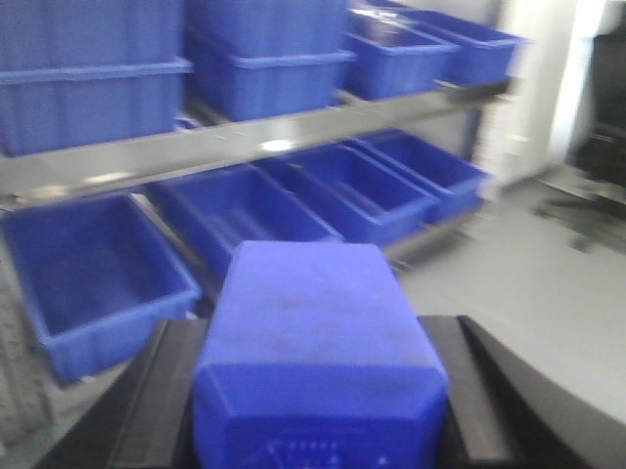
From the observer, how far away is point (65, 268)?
1.361m

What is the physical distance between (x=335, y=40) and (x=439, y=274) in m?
1.204

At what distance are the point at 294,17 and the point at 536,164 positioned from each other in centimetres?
241.9

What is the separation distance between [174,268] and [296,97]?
21.73 inches

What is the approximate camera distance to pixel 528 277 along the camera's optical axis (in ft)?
6.967

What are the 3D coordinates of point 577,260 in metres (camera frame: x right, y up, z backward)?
(1.252, -0.200, -2.300)

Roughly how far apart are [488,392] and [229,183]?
65.84 inches

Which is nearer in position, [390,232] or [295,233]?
[295,233]

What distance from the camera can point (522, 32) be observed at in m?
2.288

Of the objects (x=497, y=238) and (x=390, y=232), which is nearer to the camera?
(x=390, y=232)

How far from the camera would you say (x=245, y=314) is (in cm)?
9.3

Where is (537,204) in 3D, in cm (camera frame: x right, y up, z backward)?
(135.5, 8.2, -293.0)

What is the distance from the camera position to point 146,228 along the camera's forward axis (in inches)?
54.34

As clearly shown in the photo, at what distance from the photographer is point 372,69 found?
1.443m

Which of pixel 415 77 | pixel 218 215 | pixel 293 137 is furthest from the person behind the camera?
pixel 218 215

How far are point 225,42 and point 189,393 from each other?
109.5 centimetres

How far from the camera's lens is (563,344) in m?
1.716

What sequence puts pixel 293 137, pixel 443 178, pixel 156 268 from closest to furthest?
pixel 293 137 → pixel 156 268 → pixel 443 178

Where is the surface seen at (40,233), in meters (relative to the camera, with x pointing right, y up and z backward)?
(-0.724, -0.040, -1.294)

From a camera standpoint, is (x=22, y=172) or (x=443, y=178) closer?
(x=22, y=172)

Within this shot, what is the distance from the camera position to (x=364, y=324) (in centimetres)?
9.1

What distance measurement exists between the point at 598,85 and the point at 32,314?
2.536m

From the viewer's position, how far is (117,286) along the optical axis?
4.427 ft
